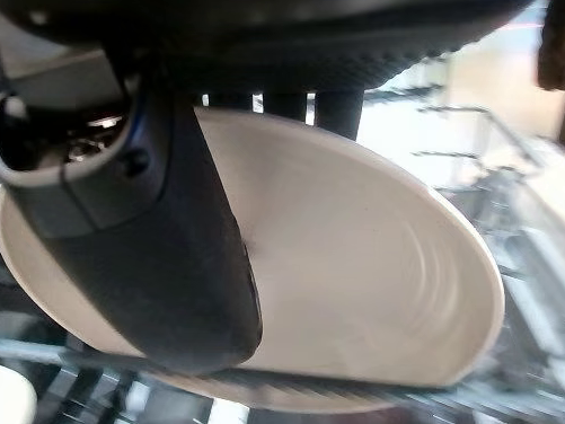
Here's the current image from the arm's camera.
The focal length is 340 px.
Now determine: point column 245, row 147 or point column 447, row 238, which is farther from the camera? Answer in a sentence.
Point column 447, row 238 is deeper.
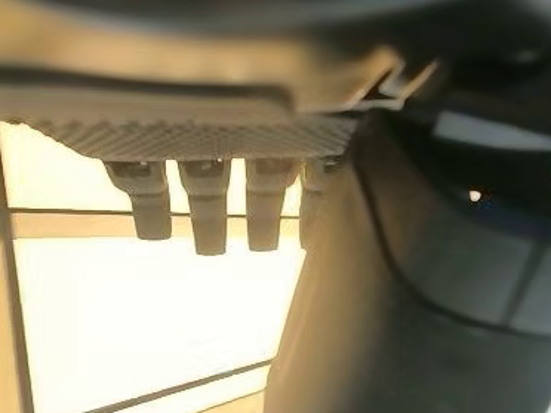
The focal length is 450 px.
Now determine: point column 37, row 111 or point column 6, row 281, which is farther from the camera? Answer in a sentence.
Point column 6, row 281 is deeper.
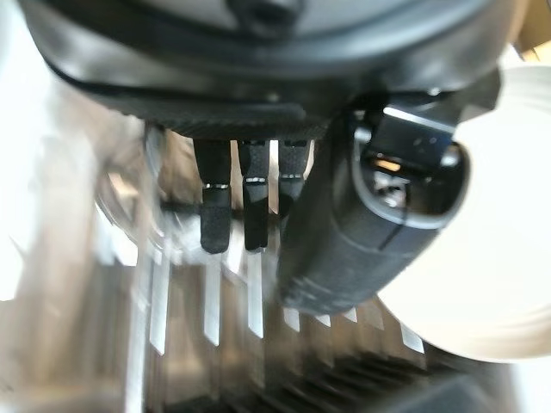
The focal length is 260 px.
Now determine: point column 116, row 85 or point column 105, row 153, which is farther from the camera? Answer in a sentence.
Point column 105, row 153 is deeper.
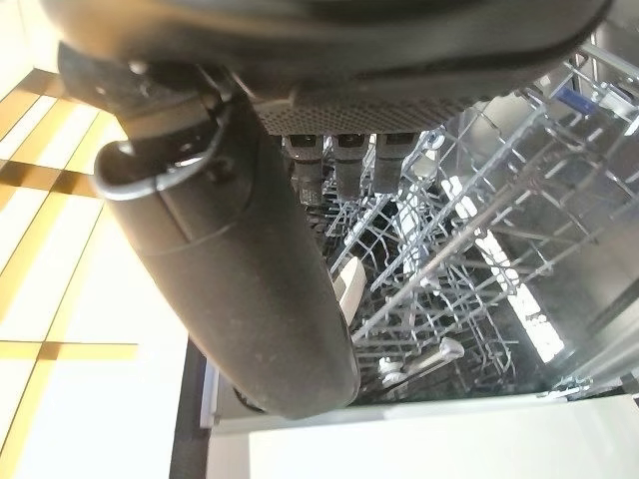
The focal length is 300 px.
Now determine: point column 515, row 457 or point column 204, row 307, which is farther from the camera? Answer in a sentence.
Point column 515, row 457 is deeper.
